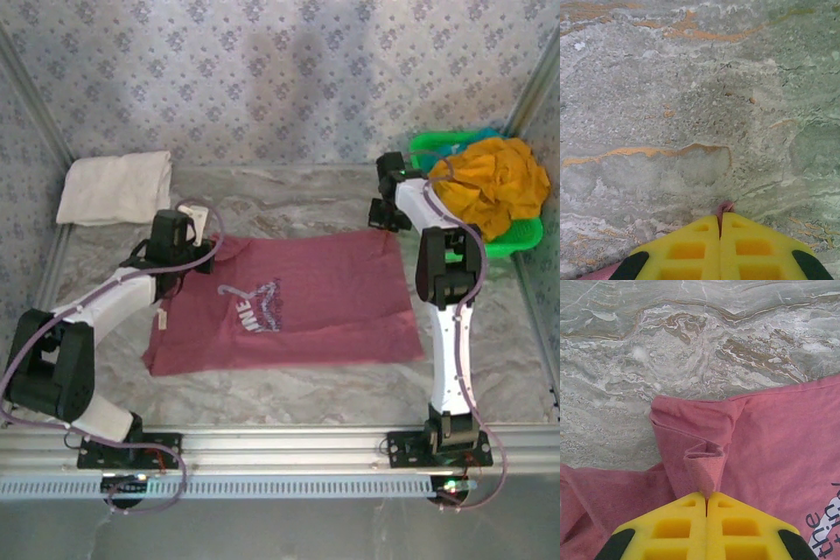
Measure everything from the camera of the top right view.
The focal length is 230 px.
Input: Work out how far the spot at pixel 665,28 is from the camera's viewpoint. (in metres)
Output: Maybe 0.086 m.
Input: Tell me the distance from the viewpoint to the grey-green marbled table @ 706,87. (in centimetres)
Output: Roughly 8.8 cm.
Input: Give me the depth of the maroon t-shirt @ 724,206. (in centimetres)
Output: Looks like 9.4 cm.
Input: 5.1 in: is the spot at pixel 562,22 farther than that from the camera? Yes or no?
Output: No.
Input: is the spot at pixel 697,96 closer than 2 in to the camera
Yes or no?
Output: No.
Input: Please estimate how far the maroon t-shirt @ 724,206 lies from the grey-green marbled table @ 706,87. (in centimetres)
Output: About 4.9 cm, straight-line.
